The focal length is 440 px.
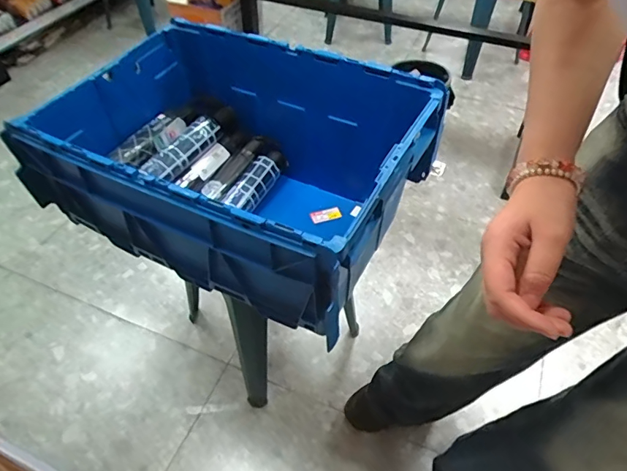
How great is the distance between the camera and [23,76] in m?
1.86

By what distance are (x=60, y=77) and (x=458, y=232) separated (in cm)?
190.7

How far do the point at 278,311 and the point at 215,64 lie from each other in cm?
57.8

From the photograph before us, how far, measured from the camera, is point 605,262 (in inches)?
17.54

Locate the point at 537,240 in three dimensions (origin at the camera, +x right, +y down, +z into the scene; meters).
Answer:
(0.162, 0.004, 0.320)

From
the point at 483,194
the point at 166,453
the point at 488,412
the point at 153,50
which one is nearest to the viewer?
the point at 153,50

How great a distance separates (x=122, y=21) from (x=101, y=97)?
1.91 metres

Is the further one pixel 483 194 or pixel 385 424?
pixel 483 194

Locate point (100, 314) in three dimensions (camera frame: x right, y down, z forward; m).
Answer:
(-0.599, 0.223, 1.242)

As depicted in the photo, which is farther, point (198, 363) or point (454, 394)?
point (198, 363)

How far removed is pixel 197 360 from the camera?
3.905 feet

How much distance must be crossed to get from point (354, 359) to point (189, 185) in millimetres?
651

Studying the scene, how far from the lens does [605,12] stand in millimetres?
364

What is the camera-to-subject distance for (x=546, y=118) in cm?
36.8

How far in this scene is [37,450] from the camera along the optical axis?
99.3cm

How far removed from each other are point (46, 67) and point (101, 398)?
5.171ft

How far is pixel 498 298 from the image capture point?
316mm

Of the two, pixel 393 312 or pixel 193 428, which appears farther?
pixel 393 312

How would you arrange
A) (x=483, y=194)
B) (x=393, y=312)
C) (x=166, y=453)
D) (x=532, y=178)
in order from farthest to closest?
1. (x=483, y=194)
2. (x=393, y=312)
3. (x=166, y=453)
4. (x=532, y=178)

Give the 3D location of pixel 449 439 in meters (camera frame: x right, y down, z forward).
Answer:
(0.328, 0.493, 1.071)

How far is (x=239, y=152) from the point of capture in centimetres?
95.4

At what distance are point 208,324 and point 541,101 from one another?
106.9cm

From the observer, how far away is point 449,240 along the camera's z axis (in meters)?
1.48
